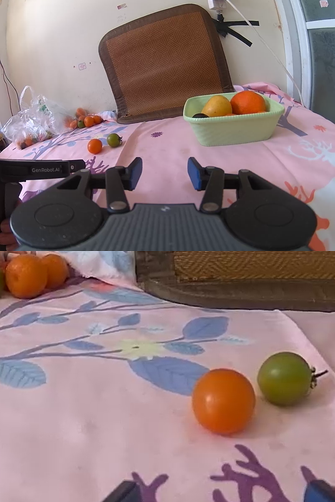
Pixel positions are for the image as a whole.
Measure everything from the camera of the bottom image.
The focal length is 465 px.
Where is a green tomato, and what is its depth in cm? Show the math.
Position in the image: (286, 378)
Endpoints: (268, 402), (301, 356)
Apparent size = √((301 − 268)² + (402 − 356)²) = 57 px
True size ≈ 2.9 cm
Depth = focal length × true size ÷ apparent size = 465 × 2.9 ÷ 57 = 23.7 cm
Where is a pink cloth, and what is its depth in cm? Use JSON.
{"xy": [32, 428], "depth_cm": 20.8}
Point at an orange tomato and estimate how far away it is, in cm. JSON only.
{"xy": [224, 402], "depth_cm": 21.2}
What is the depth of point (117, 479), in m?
0.187
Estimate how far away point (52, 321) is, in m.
0.320
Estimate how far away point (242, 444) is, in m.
0.216
